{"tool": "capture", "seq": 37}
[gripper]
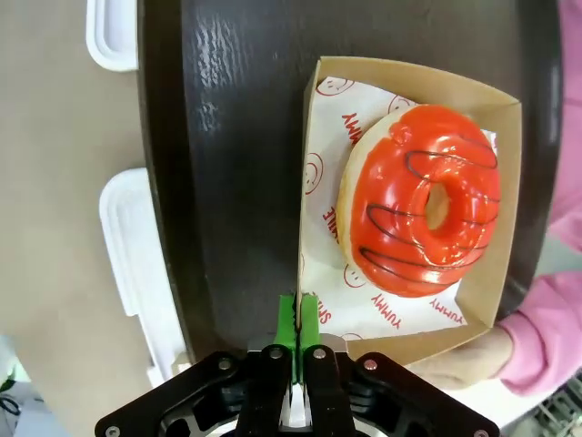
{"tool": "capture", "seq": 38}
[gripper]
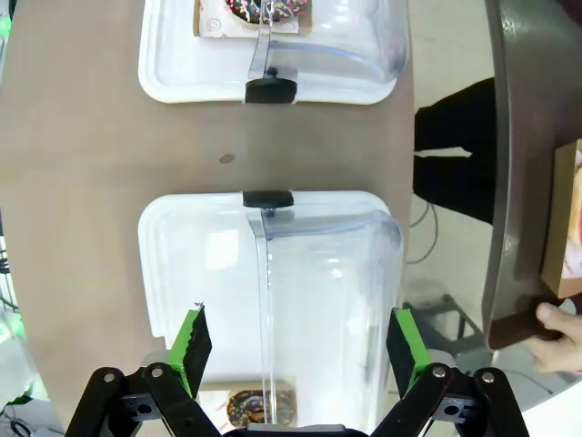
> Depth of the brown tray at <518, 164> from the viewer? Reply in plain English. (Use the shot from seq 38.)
Relative to the camera, the brown tray at <518, 164> sits at a depth of 8.8 inches.
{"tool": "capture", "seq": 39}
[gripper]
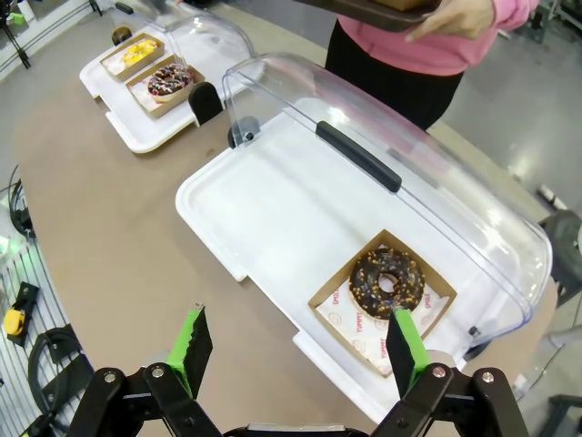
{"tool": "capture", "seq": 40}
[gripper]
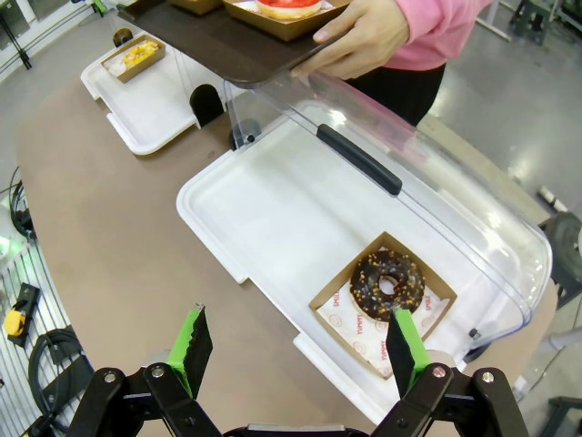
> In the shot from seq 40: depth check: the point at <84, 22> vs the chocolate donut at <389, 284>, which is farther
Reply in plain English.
Measured from the camera, the farther of the point at <84, 22> and the chocolate donut at <389, 284> is the point at <84, 22>.
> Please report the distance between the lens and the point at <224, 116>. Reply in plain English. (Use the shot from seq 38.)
The distance between the lens and the point at <224, 116> is 14.6 inches.
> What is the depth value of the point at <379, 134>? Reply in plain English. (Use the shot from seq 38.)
The image puts the point at <379, 134> at a depth of 15.6 inches.
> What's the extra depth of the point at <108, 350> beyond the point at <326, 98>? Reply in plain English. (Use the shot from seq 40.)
Along the viewing axis, the point at <108, 350> lies beyond the point at <326, 98> by 2.6 inches.
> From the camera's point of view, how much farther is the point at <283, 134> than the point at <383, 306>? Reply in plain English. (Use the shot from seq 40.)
The additional distance from the camera to the point at <283, 134>, beyond the point at <383, 306>, is 6.5 inches.
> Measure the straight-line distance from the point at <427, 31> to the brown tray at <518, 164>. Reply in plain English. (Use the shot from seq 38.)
The brown tray at <518, 164> lies at a distance from the point at <427, 31> of about 52.4 inches.
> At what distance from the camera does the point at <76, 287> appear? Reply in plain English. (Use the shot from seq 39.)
From the lens, the point at <76, 287> is about 17.5 inches away.
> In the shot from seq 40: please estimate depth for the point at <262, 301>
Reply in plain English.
Measured from the camera, the point at <262, 301> is 16.7 inches away.
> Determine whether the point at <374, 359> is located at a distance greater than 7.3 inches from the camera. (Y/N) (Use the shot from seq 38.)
Y
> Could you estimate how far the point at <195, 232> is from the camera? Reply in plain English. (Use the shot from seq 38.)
Looking through the camera, the point at <195, 232> is about 15.2 inches away.
